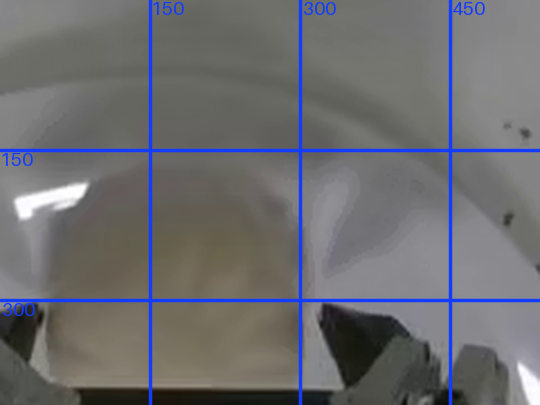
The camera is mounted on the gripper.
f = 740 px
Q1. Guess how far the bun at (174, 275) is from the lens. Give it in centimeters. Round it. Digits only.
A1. 24

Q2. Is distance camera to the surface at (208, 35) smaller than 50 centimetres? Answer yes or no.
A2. yes

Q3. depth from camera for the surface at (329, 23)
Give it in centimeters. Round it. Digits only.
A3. 26

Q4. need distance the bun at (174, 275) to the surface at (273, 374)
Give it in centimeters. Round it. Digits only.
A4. 6

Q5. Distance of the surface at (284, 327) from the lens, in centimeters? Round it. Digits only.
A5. 26

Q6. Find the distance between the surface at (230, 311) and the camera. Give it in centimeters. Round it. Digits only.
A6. 26

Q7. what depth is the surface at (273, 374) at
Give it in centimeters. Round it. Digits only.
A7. 27

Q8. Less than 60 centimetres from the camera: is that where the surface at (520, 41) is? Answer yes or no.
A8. yes

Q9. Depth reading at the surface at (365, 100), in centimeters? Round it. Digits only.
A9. 26

